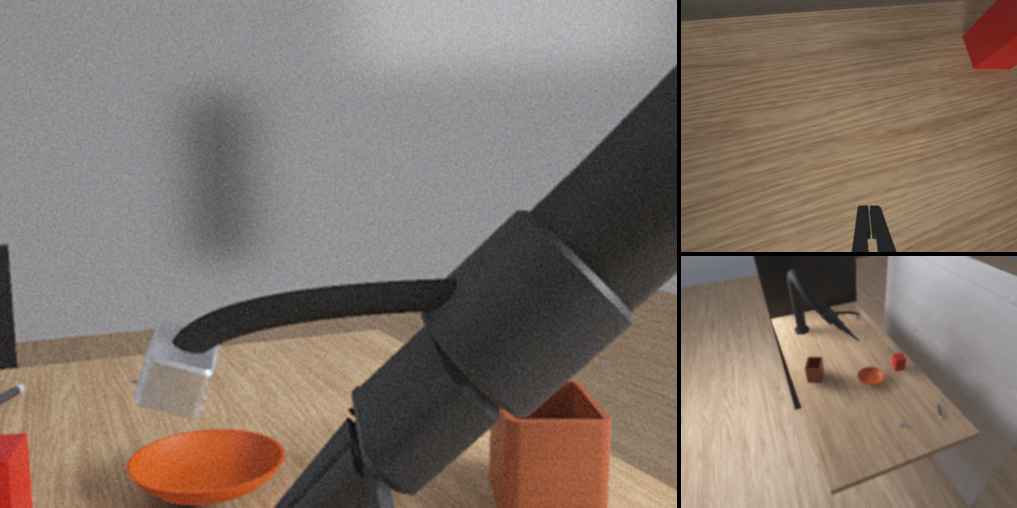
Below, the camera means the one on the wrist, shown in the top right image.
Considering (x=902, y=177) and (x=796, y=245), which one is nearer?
(x=796, y=245)

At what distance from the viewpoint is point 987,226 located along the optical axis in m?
0.175

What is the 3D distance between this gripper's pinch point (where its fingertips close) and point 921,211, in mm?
87

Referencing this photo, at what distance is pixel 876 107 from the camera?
19.4 cm

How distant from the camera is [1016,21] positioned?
18.4 cm

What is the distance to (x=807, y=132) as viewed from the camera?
174 mm

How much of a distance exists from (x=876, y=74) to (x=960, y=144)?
0.113 metres

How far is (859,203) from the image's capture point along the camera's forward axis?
162 mm

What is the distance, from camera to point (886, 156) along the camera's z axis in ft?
0.588

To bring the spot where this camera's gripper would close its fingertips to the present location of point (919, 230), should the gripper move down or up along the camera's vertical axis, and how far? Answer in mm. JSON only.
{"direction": "down", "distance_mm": 43}

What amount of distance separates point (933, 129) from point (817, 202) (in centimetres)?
13.4

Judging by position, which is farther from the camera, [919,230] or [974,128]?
[974,128]

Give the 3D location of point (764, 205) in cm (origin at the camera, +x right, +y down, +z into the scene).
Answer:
(-6.6, 6.2, 14.9)

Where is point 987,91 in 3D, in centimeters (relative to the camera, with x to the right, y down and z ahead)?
(16.4, -4.1, 22.7)

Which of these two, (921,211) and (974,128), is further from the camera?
(974,128)

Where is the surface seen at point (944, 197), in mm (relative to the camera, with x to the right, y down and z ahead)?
(88, 66, 176)

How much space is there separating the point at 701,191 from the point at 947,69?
0.886 feet

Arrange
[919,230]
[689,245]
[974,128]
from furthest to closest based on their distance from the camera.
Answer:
[974,128] > [919,230] > [689,245]

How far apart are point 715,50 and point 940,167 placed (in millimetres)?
244

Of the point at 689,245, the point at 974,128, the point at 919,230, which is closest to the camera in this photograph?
the point at 689,245

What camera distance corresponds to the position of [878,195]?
0.167 m

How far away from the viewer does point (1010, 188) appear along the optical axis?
191 mm

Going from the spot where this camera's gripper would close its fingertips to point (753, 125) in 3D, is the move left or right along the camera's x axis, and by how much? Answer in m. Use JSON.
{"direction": "left", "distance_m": 0.095}

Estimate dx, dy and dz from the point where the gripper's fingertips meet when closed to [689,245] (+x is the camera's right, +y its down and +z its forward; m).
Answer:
(-0.122, 0.038, 0.027)

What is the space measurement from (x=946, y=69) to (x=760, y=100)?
20.8 cm

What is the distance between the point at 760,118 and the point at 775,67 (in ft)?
0.181

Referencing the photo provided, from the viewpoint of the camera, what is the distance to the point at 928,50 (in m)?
0.231
